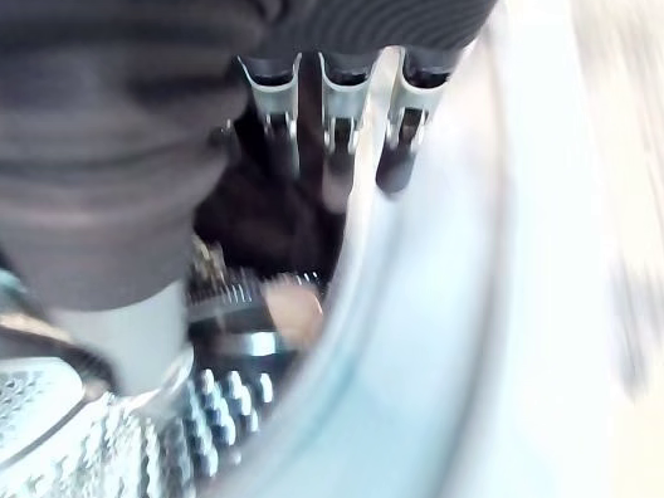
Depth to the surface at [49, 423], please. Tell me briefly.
From the lens, the surface at [49, 423] is about 2.8 in away.
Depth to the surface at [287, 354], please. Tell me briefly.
From the lens, the surface at [287, 354] is about 3.9 in away.
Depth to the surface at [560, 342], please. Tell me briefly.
From the lens, the surface at [560, 342] is about 5.5 in away.
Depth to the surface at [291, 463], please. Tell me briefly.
From the lens, the surface at [291, 463] is about 3.6 in away.
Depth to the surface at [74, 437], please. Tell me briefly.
From the lens, the surface at [74, 437] is about 2.9 in away.
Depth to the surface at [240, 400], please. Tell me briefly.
From the lens, the surface at [240, 400] is about 3.6 in away.
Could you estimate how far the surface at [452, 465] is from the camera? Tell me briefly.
In camera coordinates, the surface at [452, 465] has a depth of 4.6 in.
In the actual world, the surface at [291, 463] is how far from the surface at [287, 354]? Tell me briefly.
The straight-line distance between the surface at [291, 463] and the surface at [287, 354] is 1.0 in.
